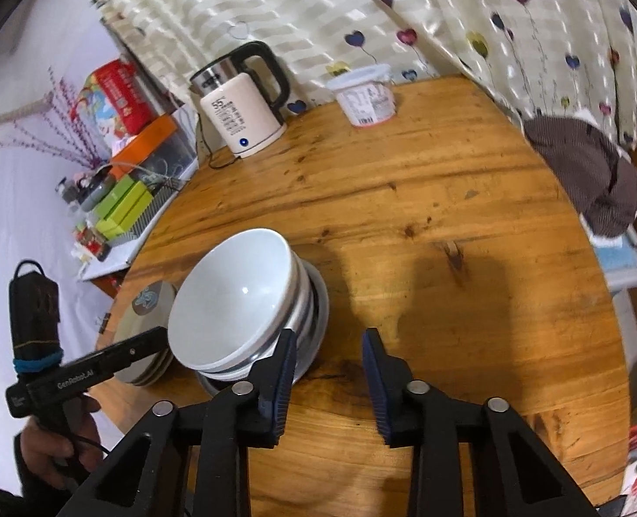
<question>is the point at (363,118) behind the point at (387,307) depth-wise</question>
<answer>yes</answer>
<question>Given the point at (494,288) and the point at (318,195), return the one closer to the camera.</question>
<answer>the point at (494,288)</answer>
<question>Compare the point at (506,128) with the point at (162,258): which one is closer to the camera?</question>
<answer>the point at (506,128)</answer>
<question>Estimate the distance between the camera and the point at (507,385).</question>
<answer>about 12.2 centimeters</answer>
<question>How long would a straight line from the point at (506,128) to the point at (387,307) be?</question>
<answer>about 30.2 centimeters</answer>
